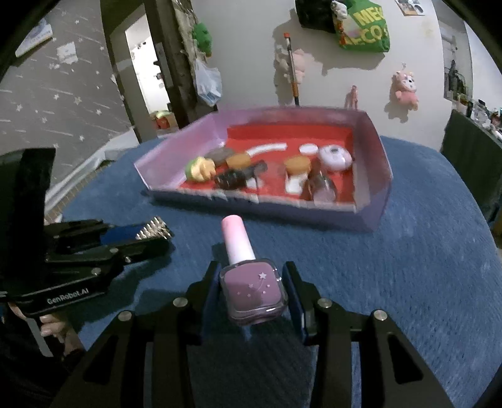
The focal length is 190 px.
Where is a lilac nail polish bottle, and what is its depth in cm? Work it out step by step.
Pixel: (251, 284)
Endpoints: (219, 275), (271, 262)
Apparent size = √((271 − 219)² + (275 − 262)²) = 54 px
Real size ≈ 3.1 cm
Depth = focal length × real size / apparent size = 190 × 3.1 / 54 = 10.9 cm
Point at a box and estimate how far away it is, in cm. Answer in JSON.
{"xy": [161, 169], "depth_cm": 29.0}
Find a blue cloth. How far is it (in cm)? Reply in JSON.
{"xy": [265, 371], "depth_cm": 10.2}
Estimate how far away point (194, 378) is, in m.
0.102
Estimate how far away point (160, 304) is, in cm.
15.4
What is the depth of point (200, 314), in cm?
7.2
